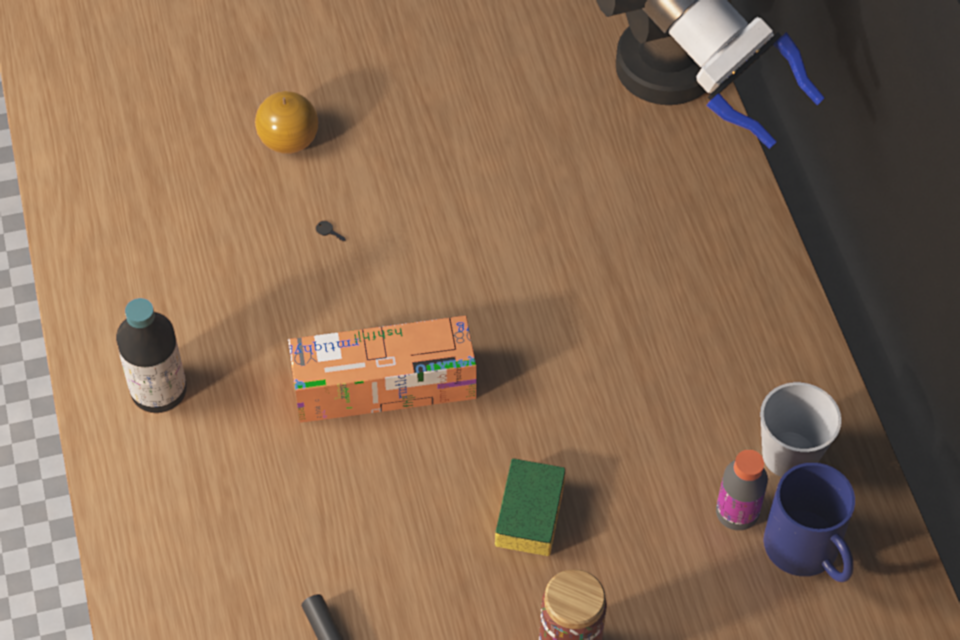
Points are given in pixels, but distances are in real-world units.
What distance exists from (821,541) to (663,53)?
69.2 centimetres

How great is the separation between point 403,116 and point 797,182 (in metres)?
0.50

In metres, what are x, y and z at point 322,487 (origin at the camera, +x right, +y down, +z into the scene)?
(-0.173, 0.184, 2.143)

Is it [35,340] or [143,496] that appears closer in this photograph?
[143,496]

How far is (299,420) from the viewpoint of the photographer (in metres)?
2.18

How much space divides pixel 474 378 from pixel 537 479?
141 millimetres

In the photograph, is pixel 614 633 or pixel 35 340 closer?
pixel 614 633

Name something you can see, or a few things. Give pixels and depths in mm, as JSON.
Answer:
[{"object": "cup", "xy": [797, 426], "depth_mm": 2174}, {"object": "bottle", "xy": [150, 358], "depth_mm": 2101}]

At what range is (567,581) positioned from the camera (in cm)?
193.4

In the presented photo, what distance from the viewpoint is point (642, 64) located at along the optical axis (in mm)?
2441

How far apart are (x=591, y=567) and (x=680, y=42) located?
0.57 m

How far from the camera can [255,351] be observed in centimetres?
224.1

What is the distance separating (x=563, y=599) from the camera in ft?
6.31

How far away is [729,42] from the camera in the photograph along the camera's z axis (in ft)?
6.75

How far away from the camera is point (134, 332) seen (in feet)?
6.85

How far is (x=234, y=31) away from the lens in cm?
251.2

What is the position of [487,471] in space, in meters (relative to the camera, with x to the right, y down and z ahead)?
(0.008, 0.168, 2.156)

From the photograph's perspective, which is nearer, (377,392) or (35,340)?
(377,392)
